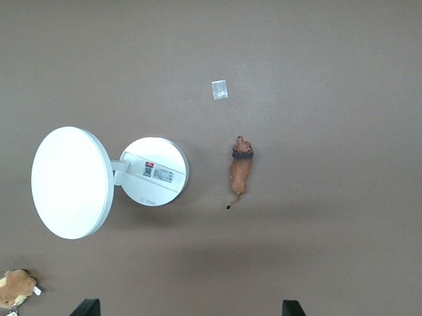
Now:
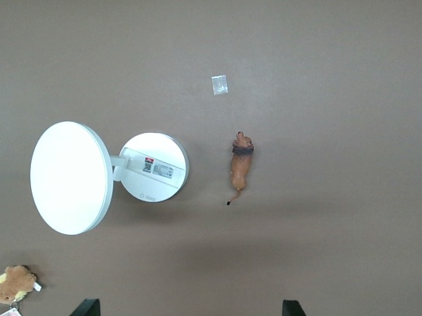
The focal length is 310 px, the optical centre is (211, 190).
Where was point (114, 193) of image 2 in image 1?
[114, 197]
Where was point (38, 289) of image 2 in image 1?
[38, 293]
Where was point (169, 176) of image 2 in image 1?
[170, 180]
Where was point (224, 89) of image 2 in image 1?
[224, 94]
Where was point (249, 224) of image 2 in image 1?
[249, 228]
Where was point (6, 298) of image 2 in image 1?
[6, 303]
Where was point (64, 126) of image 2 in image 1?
[65, 131]
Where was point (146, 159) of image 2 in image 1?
[147, 163]
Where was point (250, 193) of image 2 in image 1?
[250, 197]
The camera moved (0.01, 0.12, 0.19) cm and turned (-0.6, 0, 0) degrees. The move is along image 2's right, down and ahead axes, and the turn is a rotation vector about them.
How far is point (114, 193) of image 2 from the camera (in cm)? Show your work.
Match in image 1: (114, 197)
Lens distortion: small
Without the rotation = (114, 197) rotated by (0.6, 0, 0) degrees = (114, 194)
Shift in y = 194 - 193 = 1 px, too small to triangulate
Depth by eye ~ 56.7 cm
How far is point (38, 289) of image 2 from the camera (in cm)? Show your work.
Match in image 1: (38, 293)
Lens distortion: small
Without the rotation = (38, 293) rotated by (0.6, 0, 0) degrees = (39, 289)
Shift in x = 39 - 38 = 1 px, too small to triangulate
Depth by eye ~ 59.1 cm
